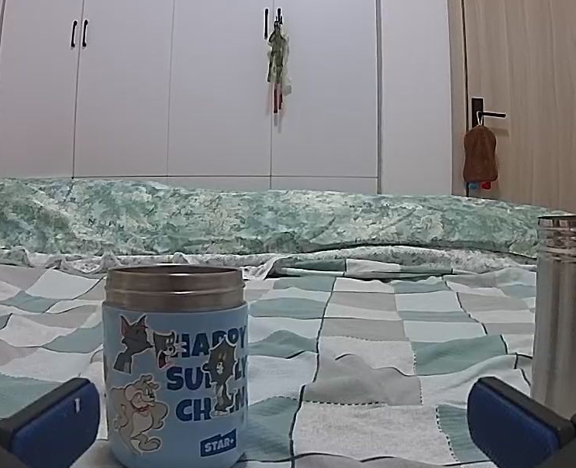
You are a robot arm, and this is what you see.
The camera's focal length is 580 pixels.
Query: Tell me the distance from the camera to pixel (85, 280). (Unit: cm)
Result: 93.9
Query: How far is pixel (45, 8) beyond pixel (478, 290) as seen from the camera, in cm?
Result: 140.2
Query: what is distance of pixel (163, 18) to the camera
(Unit: cm)
Result: 231.8
Query: I'm trying to tell which is farther from the camera, pixel (115, 248) or pixel (322, 452).
Result: pixel (115, 248)
Query: Estimate how far from the lens pixel (286, 252) is. (Unit: cm)
Result: 111.6
Query: How far is it from pixel (45, 8) over to pixel (85, 280), in cm?
Result: 195.1
